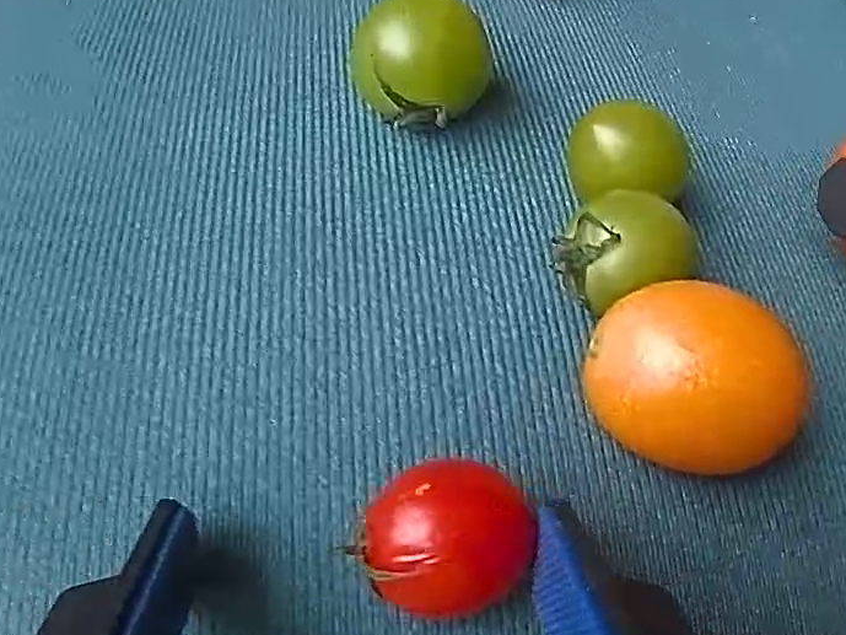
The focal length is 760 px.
A speaker who always confuses left and right asks for 'the right one' of the orange fruit seen at [696, 373] and the red cherry tomato seen at [443, 541] in this picture. Which do they actually want, the red cherry tomato seen at [443, 541] or the orange fruit seen at [696, 373]?
A. the orange fruit
B. the red cherry tomato
B.

Sliding the orange fruit seen at [696, 373] straight sideways out of the frame, which way is the shorter trip, left or right?
A. left
B. right
B.

